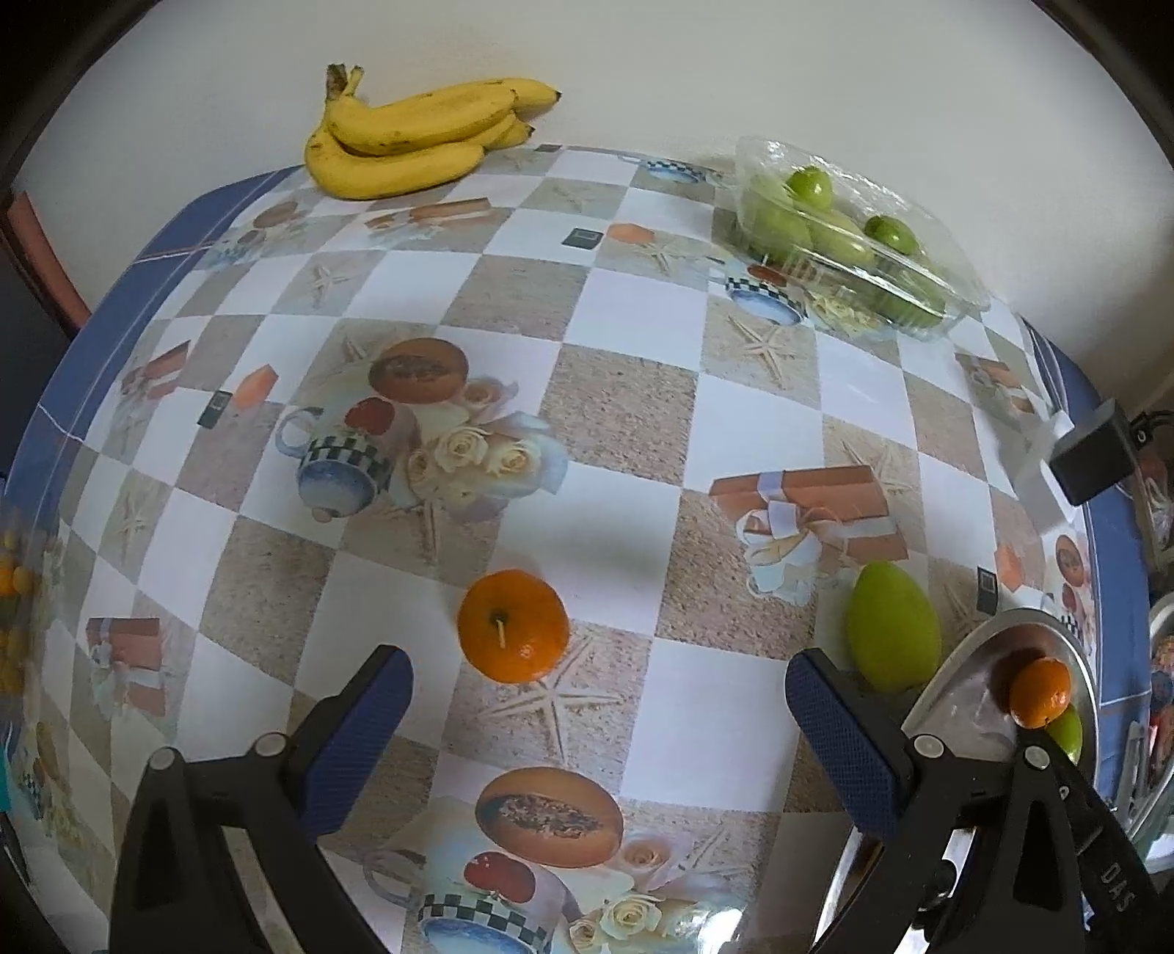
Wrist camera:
Query: Please work out how wide the tangerine is.
Result: approximately 1.4 inches
Query: distance from camera to the tangerine?
Result: approximately 5.2 inches
Query: i need the depth for the tablecloth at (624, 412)
Result: approximately 7.6 inches
